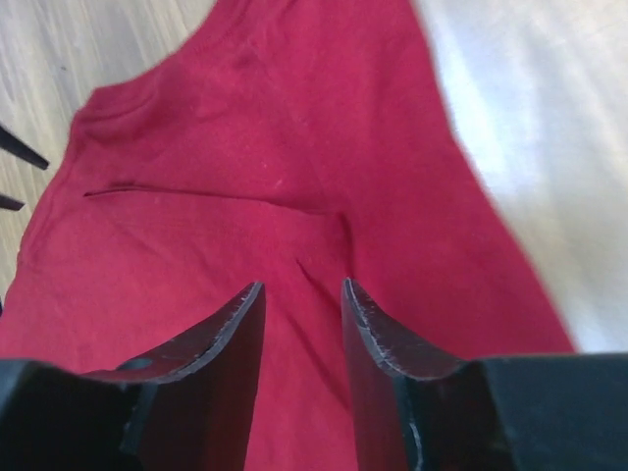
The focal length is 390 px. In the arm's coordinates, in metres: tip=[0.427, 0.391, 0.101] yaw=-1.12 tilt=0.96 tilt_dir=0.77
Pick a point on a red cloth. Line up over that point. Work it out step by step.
Red cloth: at (285, 156)
Spot straight below the gripper: (355, 275)
Offset right in the picture ~ -0.041 m
Offset up in the picture ~ 0.067 m
Picture right, in the arm's axes = (cos(yaw), sin(yaw)) = (cos(-1.12), sin(-1.12)) = (0.436, -0.900)
Picture up, in the arm's axes = (-sin(yaw), cos(yaw)) = (0.900, 0.436)
Move = offset right * picture right + offset up * picture up = -0.041 * (0.436, -0.900) + 0.067 * (0.900, 0.436) = (0.042, 0.066) m
Goal = tip + move = (0.427, 0.391) + (0.042, 0.066) = (0.469, 0.457) m
Length of the move = sqrt(0.042**2 + 0.066**2) = 0.078 m
Lined up already (within 0.02 m)? 0.078 >= 0.02, so no
